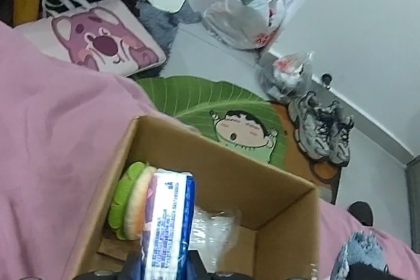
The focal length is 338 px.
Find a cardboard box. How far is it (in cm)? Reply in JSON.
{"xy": [285, 233], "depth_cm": 27.0}
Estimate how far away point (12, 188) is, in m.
0.272
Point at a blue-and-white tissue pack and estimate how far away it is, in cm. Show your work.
Location: (165, 238)
Endpoints: (140, 248), (187, 253)
Size in pixels = sqrt((187 - 140)**2 + (253 - 248)**2) = 47 px
True size ~ 1.9 cm
Depth = focal length * true size / size in pixels = 338 * 1.9 / 47 = 13.7 cm
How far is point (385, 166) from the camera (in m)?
1.290
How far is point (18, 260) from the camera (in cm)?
24.9
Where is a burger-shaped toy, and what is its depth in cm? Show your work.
Location: (130, 206)
Endpoints: (121, 239), (138, 161)
Size in pixels = sqrt((138 - 121)**2 + (239 - 161)**2) = 80 px
True size ~ 6.3 cm
Depth = focal length * true size / size in pixels = 338 * 6.3 / 80 = 26.6 cm
